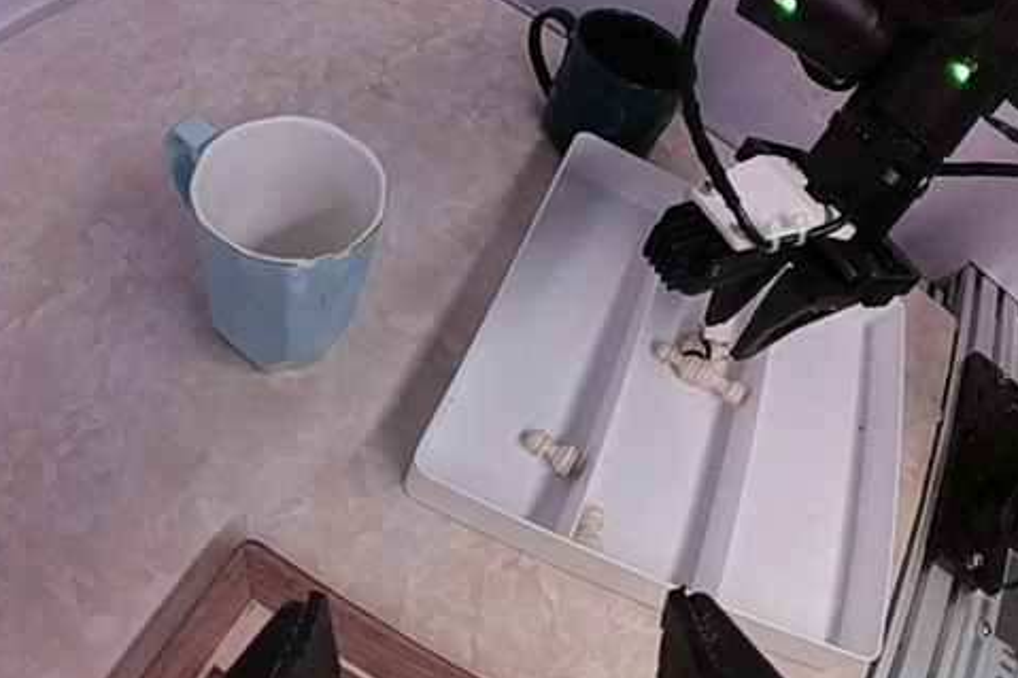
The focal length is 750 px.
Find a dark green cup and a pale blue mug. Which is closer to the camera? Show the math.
Dark green cup: pixel (615, 88), depth ≈ 46.3 cm
Pale blue mug: pixel (283, 194), depth ≈ 34.6 cm
Comparison: 34.6 < 46.3
Closer to the camera: pale blue mug
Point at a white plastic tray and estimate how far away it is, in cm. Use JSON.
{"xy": [755, 504], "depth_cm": 39.4}
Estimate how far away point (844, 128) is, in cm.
32.1
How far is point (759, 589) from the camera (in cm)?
36.2
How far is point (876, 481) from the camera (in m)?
0.404
